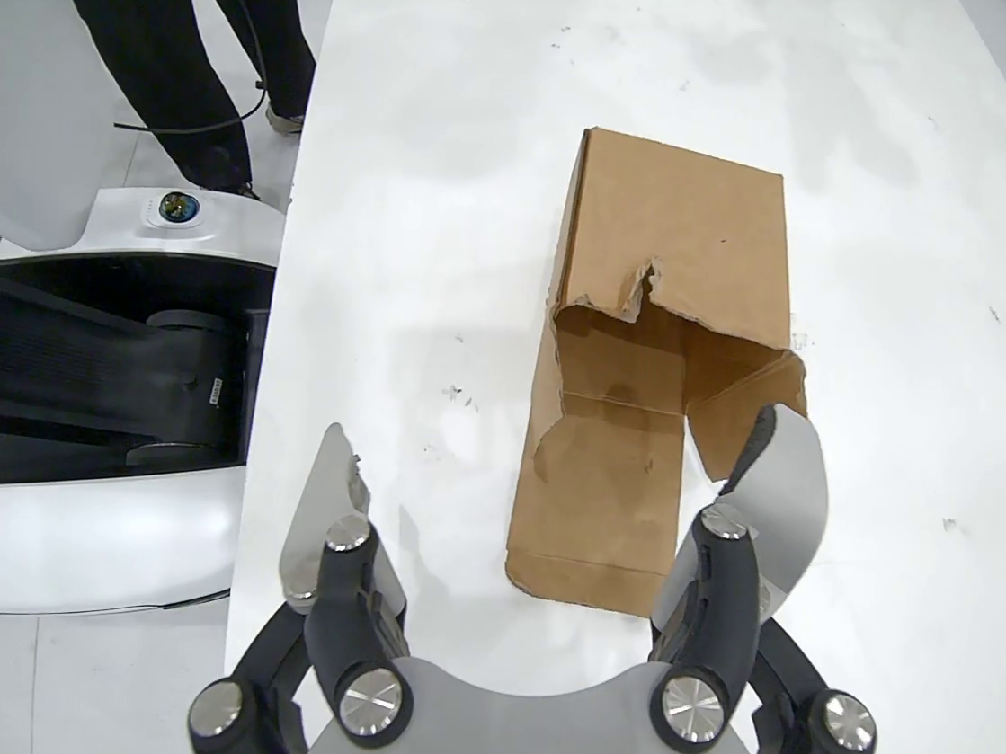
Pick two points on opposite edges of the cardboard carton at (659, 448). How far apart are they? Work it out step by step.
True size ~ 19.6 cm
Edges: (629, 613), (712, 158)
Size in the image = sqrt((712 - 629)**2 + (613 - 158)**2) = 463 px
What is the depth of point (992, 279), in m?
0.27
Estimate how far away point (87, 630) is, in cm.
75.9
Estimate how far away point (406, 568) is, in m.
0.19
